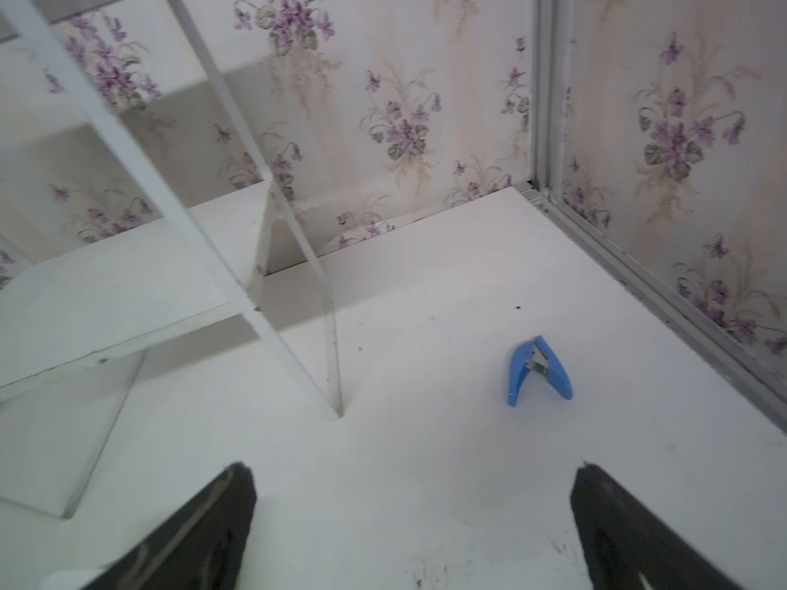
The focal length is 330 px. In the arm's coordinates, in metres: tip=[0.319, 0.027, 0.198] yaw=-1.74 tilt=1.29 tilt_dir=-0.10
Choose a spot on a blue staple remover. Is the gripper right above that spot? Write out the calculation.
Blue staple remover: pixel (532, 355)
Spot straight below the gripper: below the picture
Gap right in the picture ≈ 0.076 m
Gap up in the picture ≈ 0.155 m
Picture right, in the arm's axes = (cos(yaw), sin(yaw)) = (cos(-1.74), sin(-1.74)) = (-0.168, -0.986)
Picture up, in the arm's axes = (-sin(yaw), cos(yaw)) = (0.986, -0.168)
Move = gap right * picture right + gap up * picture up = 0.076 * (-0.168, -0.986) + 0.155 * (0.986, -0.168) = (0.140, -0.101) m
New position = tip + move = (0.319, 0.027) + (0.140, -0.101) = (0.459, -0.074) m
Length of the move = sqrt(0.140^2 + (-0.101)^2) = 0.173 m
Lined up (within 0.02 m)? 0.173 >= 0.02, so no
